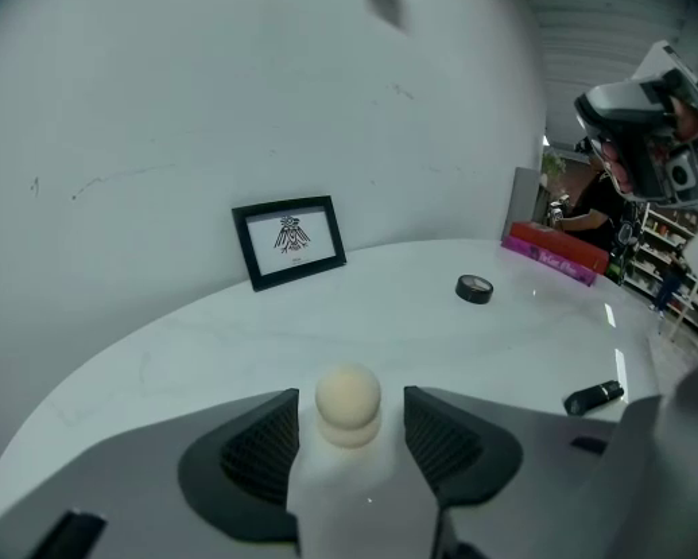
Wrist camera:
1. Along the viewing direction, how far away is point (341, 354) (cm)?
17.2 cm
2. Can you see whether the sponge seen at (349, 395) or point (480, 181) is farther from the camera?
point (480, 181)
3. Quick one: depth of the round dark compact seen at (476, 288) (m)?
0.239 m
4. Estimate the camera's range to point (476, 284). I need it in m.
0.249 m
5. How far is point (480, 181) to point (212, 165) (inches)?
31.0 in
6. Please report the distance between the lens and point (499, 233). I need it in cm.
94.5 cm
